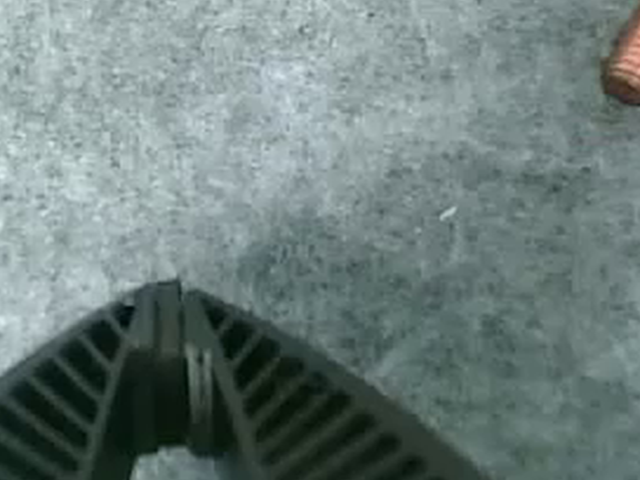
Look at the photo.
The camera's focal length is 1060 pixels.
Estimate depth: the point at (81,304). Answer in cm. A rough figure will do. I'd estimate 16 centimeters.
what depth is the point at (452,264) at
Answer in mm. 166 millimeters from the camera.
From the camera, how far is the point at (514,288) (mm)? It's roughly 165 millimeters from the lens.
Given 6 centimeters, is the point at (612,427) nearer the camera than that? no
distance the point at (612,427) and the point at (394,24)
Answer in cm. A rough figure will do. Best guess: 7 centimeters.
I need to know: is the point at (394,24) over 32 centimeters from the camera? no
